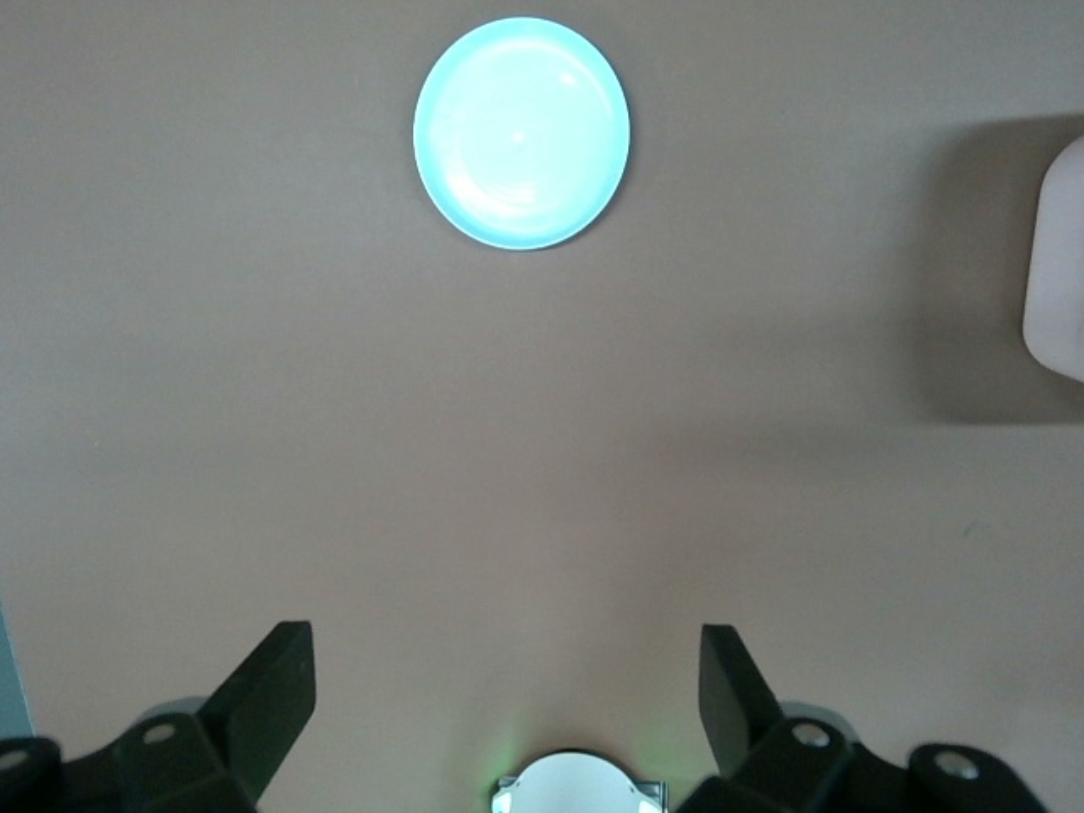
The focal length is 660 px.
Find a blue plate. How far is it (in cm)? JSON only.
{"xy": [520, 117], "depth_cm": 56.2}
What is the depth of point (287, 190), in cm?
60.2
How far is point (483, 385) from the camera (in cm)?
62.9
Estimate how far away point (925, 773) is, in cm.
9.5
